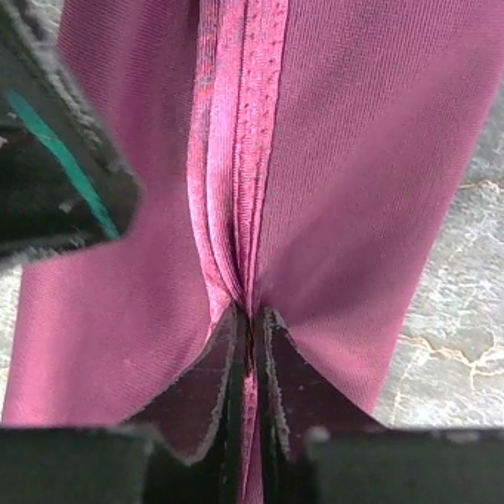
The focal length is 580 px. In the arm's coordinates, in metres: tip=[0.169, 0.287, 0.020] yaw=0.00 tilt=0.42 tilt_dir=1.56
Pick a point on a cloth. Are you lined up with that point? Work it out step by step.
Cloth: at (288, 50)
Spot straight below the gripper: (251, 311)
Gap right in the picture: about 0.009 m
Gap up in the picture: about 0.066 m
Picture right, in the arm's axes = (cos(yaw), sin(yaw)) = (cos(0.00), sin(0.00)) = (1.000, 0.000)
Picture up, in the arm's axes = (-sin(yaw), cos(yaw)) = (0.000, 1.000)
Move = gap right * picture right + gap up * picture up = 0.009 * (1.000, 0.000) + 0.066 * (0.000, 1.000) = (0.009, 0.066) m
Goal = tip + move = (0.169, 0.287) + (0.009, 0.066) = (0.178, 0.353) m
Distance to move = sqrt(0.009^2 + 0.066^2) = 0.067 m
Lined up (within 0.02 m)? 0.067 >= 0.02, so no
